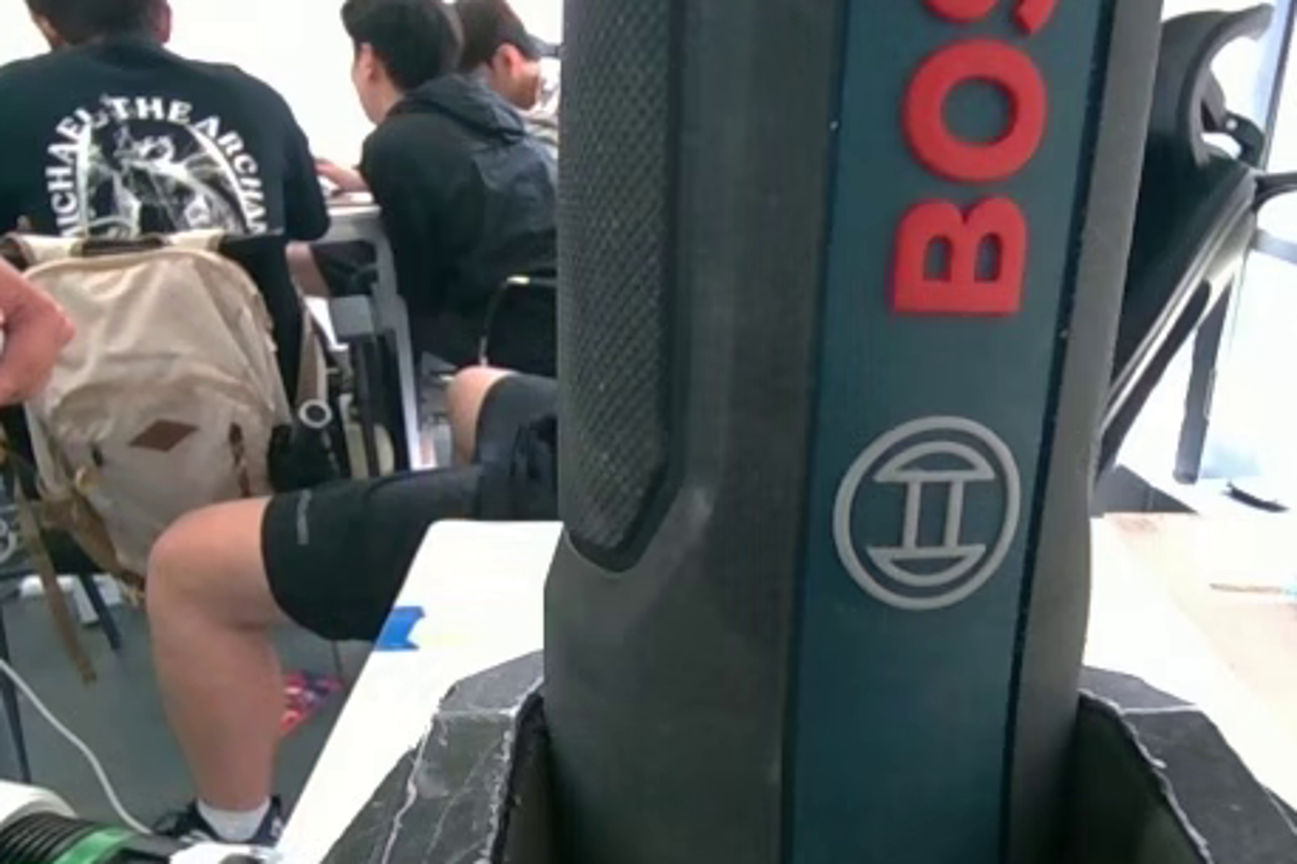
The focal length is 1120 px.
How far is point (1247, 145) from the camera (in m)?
1.09
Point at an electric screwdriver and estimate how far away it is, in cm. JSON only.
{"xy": [856, 126], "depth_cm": 5.8}
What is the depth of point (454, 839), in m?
0.06
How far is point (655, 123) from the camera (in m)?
0.06
